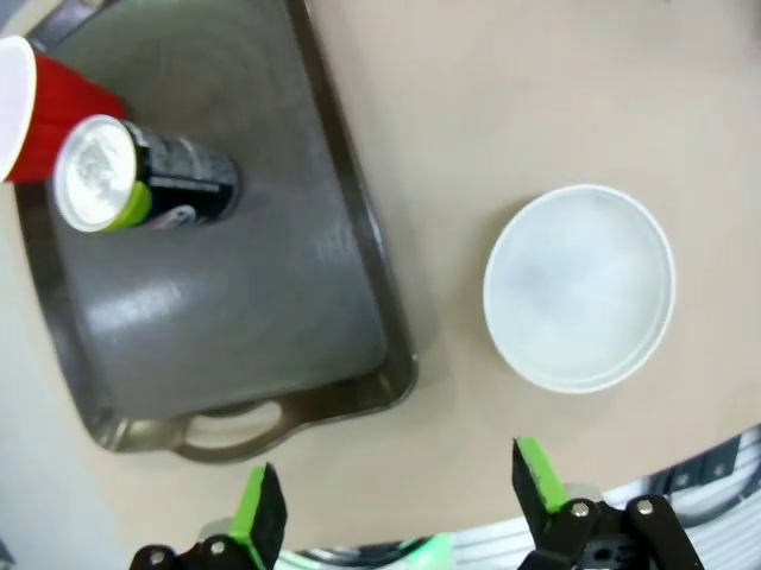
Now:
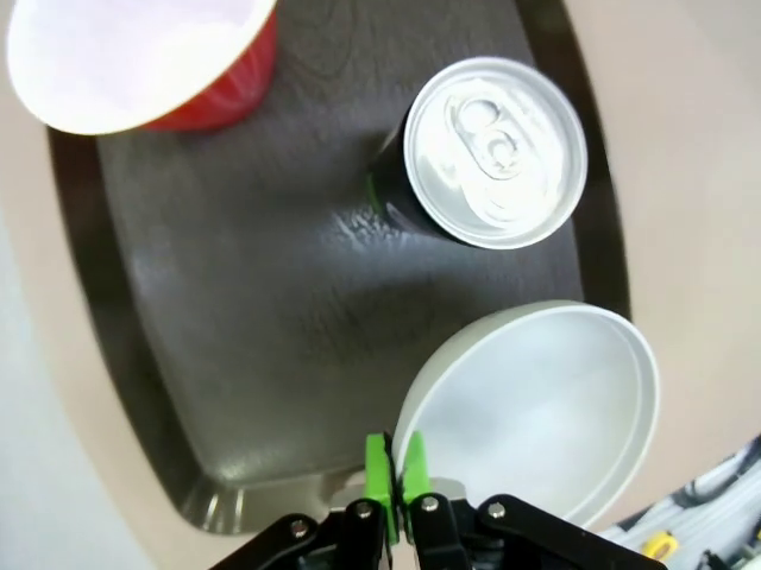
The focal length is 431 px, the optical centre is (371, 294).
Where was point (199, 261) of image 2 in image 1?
[76, 256]
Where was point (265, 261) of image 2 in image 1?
[108, 254]
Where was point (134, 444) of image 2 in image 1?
[57, 387]
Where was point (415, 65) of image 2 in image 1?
[187, 92]
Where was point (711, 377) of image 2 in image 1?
[594, 375]
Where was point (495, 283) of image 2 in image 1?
[260, 262]
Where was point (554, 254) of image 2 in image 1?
[316, 232]
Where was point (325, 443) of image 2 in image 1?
[159, 394]
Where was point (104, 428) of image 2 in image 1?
[40, 373]
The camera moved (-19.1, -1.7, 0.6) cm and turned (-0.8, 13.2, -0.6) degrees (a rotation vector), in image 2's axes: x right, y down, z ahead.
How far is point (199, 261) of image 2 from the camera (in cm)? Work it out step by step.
In image 1: (76, 256)
Lens distortion: too large to triangulate
Estimated depth ≈ 20.9 cm
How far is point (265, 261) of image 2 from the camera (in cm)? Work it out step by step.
In image 1: (108, 254)
Lens distortion: too large to triangulate
Estimated depth ≈ 21.3 cm
